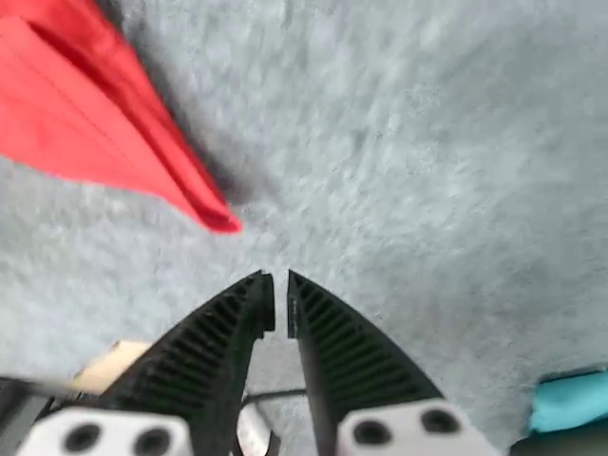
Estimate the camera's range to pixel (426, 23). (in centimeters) around 14.9 centimeters
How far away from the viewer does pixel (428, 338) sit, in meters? around 0.232 meters
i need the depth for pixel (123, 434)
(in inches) around 2.9 inches
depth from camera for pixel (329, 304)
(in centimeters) around 11.8 centimeters
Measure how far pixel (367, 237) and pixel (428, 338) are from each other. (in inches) around 2.9 inches
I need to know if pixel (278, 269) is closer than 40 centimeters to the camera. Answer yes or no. yes
